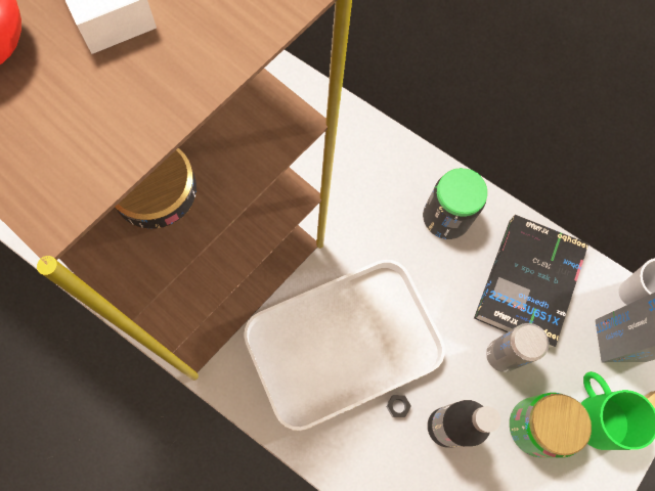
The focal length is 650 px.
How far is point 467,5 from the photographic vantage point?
4.201 feet

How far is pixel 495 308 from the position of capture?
1036 mm

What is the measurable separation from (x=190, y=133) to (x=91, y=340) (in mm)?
1596

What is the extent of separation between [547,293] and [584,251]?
0.322 feet

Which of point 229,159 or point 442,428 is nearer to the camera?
point 229,159

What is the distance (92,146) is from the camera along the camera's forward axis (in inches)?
17.53

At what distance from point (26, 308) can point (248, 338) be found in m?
1.18

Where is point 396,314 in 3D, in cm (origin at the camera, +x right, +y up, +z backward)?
(11.1, -11.1, -105.5)

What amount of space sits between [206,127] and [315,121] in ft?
0.38

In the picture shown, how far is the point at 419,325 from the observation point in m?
1.05

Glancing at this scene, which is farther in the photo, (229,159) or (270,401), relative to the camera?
(270,401)

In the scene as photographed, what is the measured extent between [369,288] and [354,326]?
68 millimetres

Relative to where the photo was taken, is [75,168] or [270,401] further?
[270,401]

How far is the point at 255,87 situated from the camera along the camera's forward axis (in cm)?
69.9

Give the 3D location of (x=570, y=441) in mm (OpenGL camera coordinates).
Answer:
(334, -269, -912)

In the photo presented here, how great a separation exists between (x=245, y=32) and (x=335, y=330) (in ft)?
2.10

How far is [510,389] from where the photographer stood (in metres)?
1.03

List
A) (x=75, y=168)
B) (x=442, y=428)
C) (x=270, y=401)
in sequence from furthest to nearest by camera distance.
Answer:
(x=270, y=401) → (x=442, y=428) → (x=75, y=168)

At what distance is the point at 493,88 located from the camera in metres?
1.44

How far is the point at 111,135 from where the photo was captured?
0.45 metres

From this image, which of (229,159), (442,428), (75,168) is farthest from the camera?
(442,428)

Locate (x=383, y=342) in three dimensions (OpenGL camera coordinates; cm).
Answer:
(8.8, -15.3, -104.0)

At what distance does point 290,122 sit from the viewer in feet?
2.26
